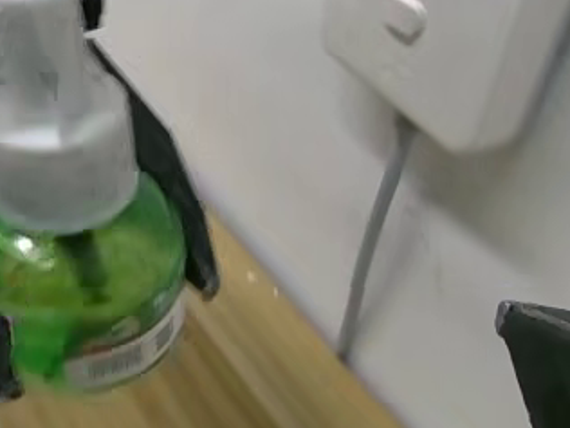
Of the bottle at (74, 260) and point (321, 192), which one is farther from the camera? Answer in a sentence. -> In this photo, of point (321, 192) and the bottle at (74, 260), the more distant one is point (321, 192).
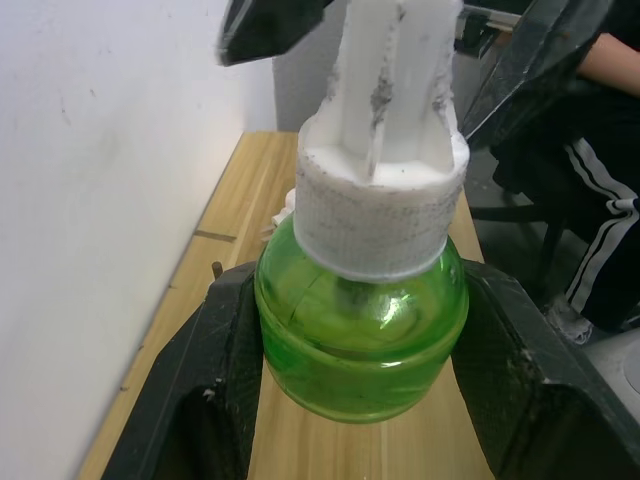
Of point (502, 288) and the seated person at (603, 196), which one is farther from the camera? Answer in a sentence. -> In this photo, of the seated person at (603, 196) and point (502, 288), the more distant one is the seated person at (603, 196).
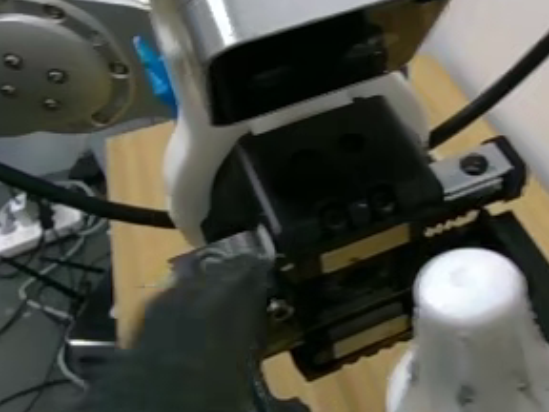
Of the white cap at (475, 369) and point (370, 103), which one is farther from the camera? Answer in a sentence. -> In this photo, of point (370, 103) and the white cap at (475, 369), the more distant one is point (370, 103).
